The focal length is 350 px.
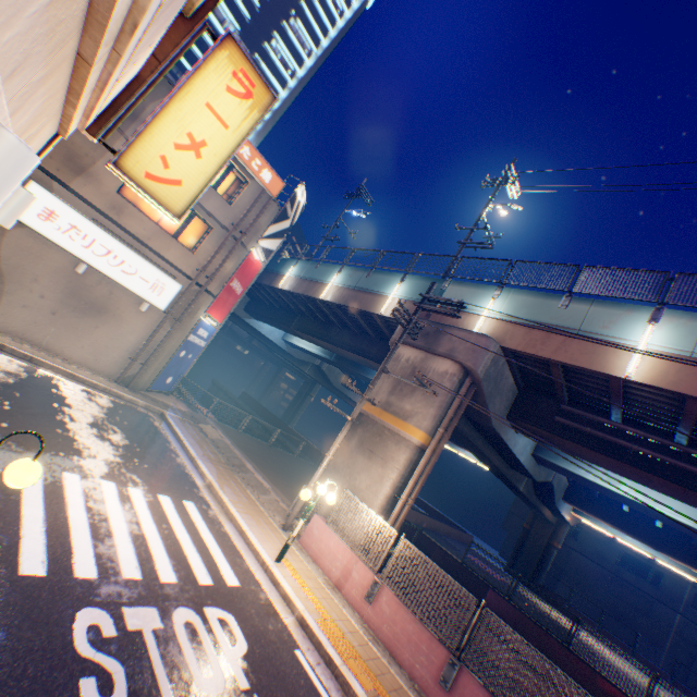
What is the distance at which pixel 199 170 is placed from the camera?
672 cm

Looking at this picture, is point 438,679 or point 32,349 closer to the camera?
point 438,679

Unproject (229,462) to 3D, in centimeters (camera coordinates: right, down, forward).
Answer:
(-492, 469, 1438)

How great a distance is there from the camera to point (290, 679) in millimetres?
5969

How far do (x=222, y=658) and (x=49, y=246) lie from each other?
1493 centimetres

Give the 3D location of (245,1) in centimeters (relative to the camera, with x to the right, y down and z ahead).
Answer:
(-1161, -3913, 3931)

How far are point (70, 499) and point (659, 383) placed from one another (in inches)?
572

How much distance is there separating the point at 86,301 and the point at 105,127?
1112 centimetres

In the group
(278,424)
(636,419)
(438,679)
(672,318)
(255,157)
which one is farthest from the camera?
(278,424)

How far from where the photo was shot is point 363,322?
20.1 meters

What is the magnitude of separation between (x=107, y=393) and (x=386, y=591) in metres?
12.7

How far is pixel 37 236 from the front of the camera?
12922mm

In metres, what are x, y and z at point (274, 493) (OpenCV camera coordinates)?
(-2.81, 5.56, 13.34)

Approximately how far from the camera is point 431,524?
99.0 feet

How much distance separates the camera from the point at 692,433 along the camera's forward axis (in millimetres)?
11055

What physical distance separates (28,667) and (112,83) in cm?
655

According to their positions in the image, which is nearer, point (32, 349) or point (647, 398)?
point (647, 398)

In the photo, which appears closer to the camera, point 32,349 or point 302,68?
point 32,349

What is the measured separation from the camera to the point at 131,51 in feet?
10.4

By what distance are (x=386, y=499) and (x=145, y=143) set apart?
11452 millimetres

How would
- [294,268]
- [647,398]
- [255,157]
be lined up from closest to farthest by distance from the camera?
[647,398] → [255,157] → [294,268]

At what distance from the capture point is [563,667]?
13.8 metres

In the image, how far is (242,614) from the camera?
6750 millimetres
